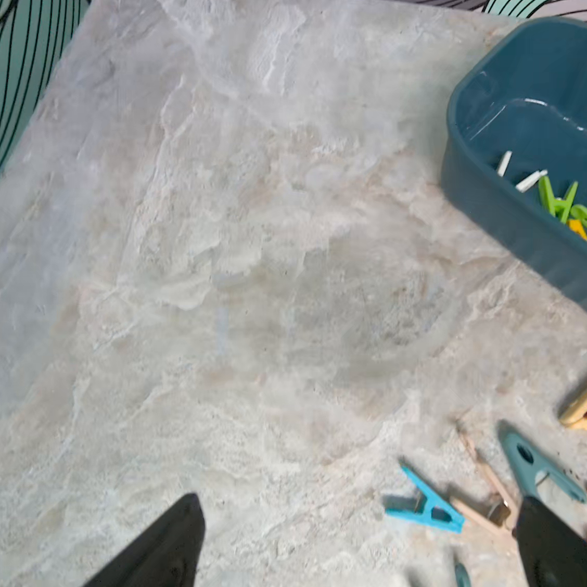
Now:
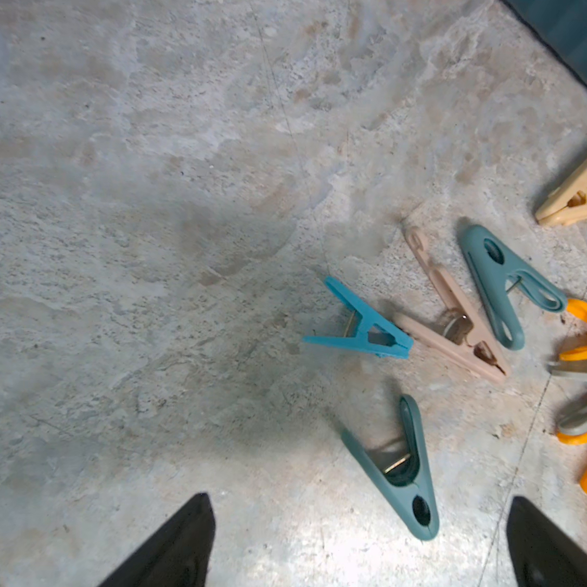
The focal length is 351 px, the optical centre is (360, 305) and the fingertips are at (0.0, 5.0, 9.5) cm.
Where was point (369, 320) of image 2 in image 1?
[432, 501]
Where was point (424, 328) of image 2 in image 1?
[472, 510]
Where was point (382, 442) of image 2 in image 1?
out of view
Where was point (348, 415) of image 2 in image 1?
[416, 573]
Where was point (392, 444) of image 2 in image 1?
out of view
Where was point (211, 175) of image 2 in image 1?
[331, 390]
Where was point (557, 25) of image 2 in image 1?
[566, 286]
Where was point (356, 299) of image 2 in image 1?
[422, 483]
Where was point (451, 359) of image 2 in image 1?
[495, 537]
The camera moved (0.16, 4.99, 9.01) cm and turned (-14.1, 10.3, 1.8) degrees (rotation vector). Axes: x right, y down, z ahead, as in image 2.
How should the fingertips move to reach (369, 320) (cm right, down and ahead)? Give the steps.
In image 1: (432, 501)
Lens distortion: small, but non-square pixels can throw off triangulation
Depth by eye ~ 15.2 cm
Right of the camera = (x - centre x) * depth / focal length = (369 - 360) * 15.2 / 351 = 0.4 cm
Down from the camera = (y - centre y) * depth / focal length = (320 - 305) * 15.2 / 351 = 0.6 cm
Offset = (right, down, depth) - fingertips = (0.4, 0.6, 15.2) - (0.0, 5.0, 9.5) = (0.4, -4.4, 5.7) cm
Between the fingers? no
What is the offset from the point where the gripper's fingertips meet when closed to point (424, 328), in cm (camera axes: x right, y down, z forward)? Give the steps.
In image 1: (472, 510)
Lens distortion: small, but non-square pixels can throw off triangulation
Depth by eye ~ 15.2 cm
Right of the camera = (x - centre x) * depth / focal length = (424 - 360) * 15.2 / 351 = 2.8 cm
Down from the camera = (y - centre y) * depth / focal length = (328 - 305) * 15.2 / 351 = 1.0 cm
Offset = (right, down, depth) - fingertips = (2.8, 1.0, 15.2) - (0.0, 5.0, 9.5) = (2.8, -4.0, 5.7) cm
Between the fingers? no
